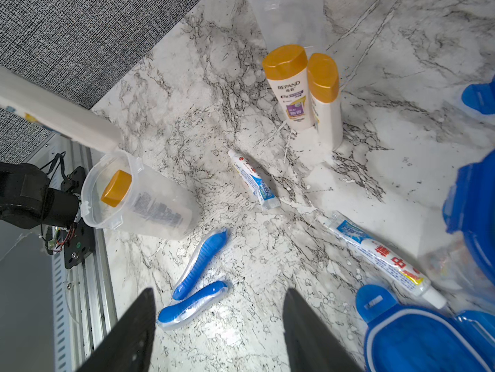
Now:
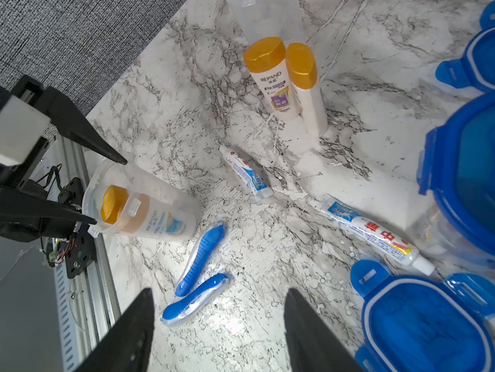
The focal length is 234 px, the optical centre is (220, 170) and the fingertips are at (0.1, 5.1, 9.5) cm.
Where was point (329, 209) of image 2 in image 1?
[338, 227]
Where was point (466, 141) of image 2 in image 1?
out of view
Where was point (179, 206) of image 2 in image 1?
[182, 206]
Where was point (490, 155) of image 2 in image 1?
out of view
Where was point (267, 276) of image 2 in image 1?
[268, 289]
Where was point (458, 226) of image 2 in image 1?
[490, 274]
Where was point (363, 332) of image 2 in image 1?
[364, 359]
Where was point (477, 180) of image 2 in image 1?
out of view
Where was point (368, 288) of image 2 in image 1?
[373, 314]
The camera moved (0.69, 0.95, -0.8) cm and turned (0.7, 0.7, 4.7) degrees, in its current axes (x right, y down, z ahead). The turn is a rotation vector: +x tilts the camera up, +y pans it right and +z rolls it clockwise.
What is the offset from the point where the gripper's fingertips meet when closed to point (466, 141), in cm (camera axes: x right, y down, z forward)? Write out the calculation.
Same point in image 1: out of view, so can't triangulate
Estimated depth ≈ 11.8 cm
Right of the camera ≈ 12.5 cm
Down from the camera ≈ -1.3 cm
From the fingertips = (right, down, depth) - fingertips = (12.5, -1.3, 11.8) - (0.1, 5.1, 9.5) = (12.4, -6.4, 2.3) cm
Between the fingers? no
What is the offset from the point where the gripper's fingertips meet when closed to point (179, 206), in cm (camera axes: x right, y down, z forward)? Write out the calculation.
Same point in image 1: (182, 206)
Lens distortion: small
Without the rotation = (182, 206) rotated by (-0.7, -0.7, -4.7) degrees = (182, 212)
Disparity in y = 212 - 206 = 6 px, too small to triangulate
Estimated depth ≈ 31.2 cm
Right of the camera ≈ -5.4 cm
Down from the camera ≈ 4.5 cm
From the fingertips = (right, down, depth) - fingertips = (-5.4, 4.5, 31.2) - (0.1, 5.1, 9.5) = (-5.5, -0.6, 21.7) cm
Between the fingers? no
